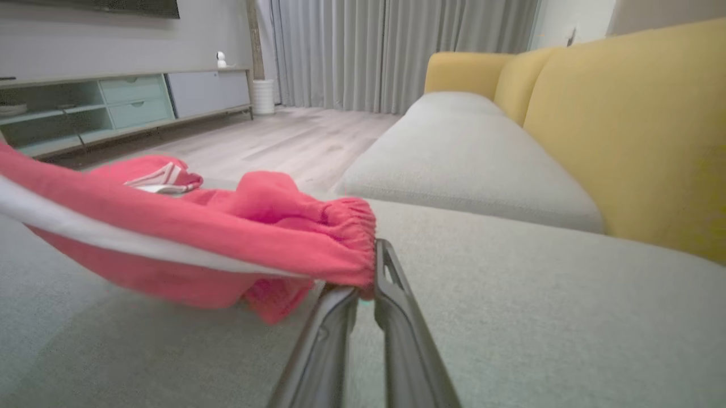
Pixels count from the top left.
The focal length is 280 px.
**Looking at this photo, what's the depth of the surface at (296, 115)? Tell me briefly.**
I'd estimate 11.0 feet.

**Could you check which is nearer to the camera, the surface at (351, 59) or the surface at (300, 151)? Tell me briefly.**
It's the surface at (300, 151).

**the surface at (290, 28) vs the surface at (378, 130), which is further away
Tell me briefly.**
The surface at (290, 28) is more distant.

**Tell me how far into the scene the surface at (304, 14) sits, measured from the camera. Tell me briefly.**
Somewhere near 11.1 feet.

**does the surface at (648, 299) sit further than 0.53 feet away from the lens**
Yes.

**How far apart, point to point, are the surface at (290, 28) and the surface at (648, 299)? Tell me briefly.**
Close to 14.2 feet.

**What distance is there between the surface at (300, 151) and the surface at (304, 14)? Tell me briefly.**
Around 8.2 feet, point to point.

